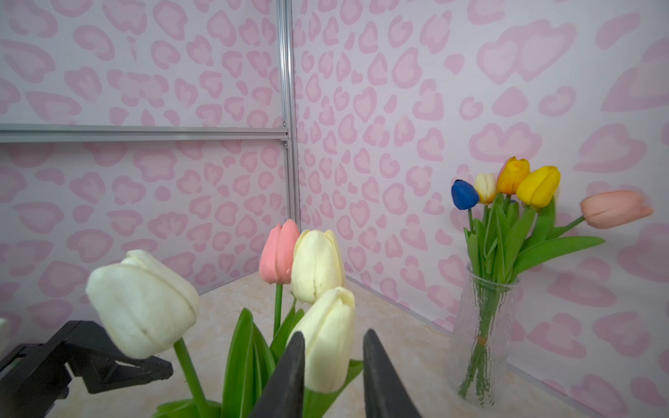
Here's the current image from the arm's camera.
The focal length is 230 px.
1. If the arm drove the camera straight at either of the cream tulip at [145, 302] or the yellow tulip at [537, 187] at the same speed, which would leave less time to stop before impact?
the cream tulip
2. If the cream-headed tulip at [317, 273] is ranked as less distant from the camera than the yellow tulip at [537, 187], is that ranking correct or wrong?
correct
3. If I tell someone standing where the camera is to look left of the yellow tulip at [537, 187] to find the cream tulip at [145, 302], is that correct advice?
yes
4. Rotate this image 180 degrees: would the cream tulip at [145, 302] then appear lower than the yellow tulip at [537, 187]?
no
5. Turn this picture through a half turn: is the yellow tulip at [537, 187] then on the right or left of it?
left
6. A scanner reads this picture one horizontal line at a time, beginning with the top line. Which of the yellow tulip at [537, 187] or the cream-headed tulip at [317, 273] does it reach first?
the yellow tulip
